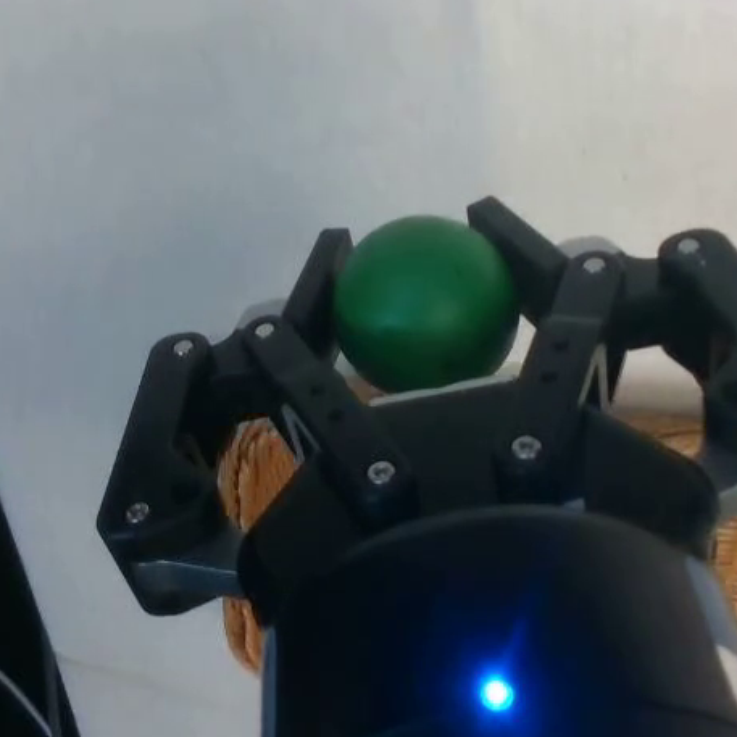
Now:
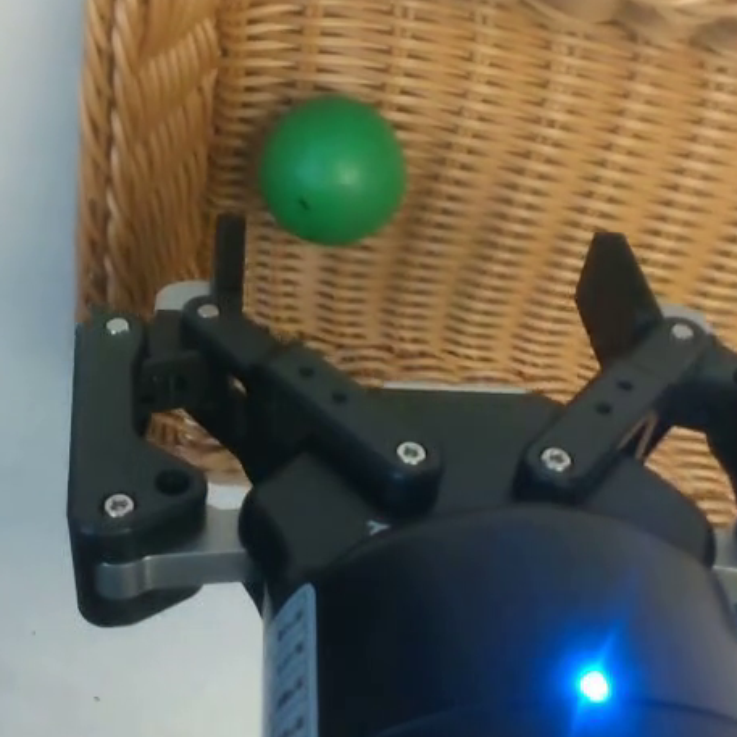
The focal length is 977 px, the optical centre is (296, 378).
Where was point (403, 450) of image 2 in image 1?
moved
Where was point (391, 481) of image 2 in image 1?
moved
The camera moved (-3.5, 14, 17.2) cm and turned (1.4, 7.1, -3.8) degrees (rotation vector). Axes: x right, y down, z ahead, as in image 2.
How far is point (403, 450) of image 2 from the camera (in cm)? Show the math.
Match in image 1: it moved, so can't triangulate
Depth ~ 13.6 cm
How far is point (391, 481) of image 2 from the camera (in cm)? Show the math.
Match in image 1: it moved, so can't triangulate
Depth ~ 13.3 cm
